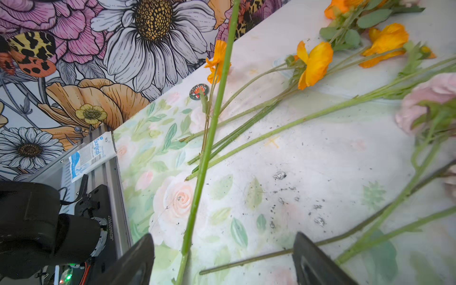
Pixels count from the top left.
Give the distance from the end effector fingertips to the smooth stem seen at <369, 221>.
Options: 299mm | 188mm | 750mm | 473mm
188mm

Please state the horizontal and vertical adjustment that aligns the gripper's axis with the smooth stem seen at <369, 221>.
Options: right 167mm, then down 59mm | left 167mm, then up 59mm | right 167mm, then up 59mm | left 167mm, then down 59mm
right 167mm, then down 59mm

